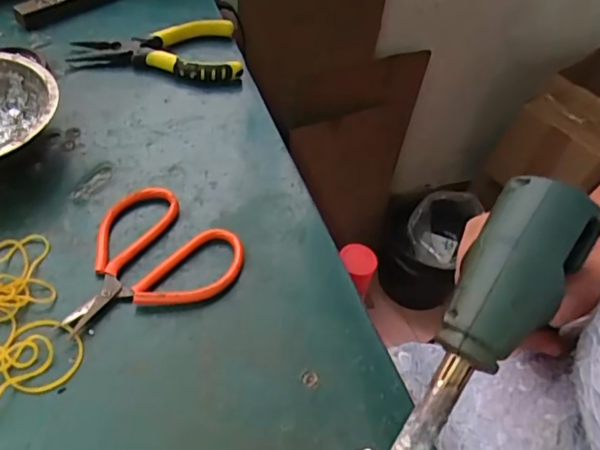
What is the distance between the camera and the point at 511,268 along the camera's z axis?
0.741ft

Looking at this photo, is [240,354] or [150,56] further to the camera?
[150,56]

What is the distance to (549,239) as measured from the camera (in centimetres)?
22.8

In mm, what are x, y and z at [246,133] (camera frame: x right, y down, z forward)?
(-43, -72, 402)

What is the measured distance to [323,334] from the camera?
1.000 feet

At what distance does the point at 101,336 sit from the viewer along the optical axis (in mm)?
283

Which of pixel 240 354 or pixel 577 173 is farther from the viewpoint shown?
pixel 577 173

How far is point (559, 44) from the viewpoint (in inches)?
38.45

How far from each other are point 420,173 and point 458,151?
0.314 ft

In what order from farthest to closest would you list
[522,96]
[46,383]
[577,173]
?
[522,96]
[577,173]
[46,383]

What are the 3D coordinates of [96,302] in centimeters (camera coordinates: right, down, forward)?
(-11.8, 4.4, 29.1)

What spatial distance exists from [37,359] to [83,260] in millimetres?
66

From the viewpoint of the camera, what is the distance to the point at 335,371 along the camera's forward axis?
29.2cm

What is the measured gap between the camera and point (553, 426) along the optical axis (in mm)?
268

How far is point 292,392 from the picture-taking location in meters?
0.281

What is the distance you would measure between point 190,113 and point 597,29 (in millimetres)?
898

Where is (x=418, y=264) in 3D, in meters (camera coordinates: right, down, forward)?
(0.231, 0.075, 1.044)

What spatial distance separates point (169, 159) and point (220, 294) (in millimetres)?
122

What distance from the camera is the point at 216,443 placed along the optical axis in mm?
259

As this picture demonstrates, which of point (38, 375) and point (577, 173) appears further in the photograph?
point (577, 173)

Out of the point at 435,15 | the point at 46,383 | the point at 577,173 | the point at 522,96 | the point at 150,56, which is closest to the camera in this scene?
the point at 46,383

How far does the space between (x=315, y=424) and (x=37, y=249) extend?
0.196 meters

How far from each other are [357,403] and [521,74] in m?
0.926
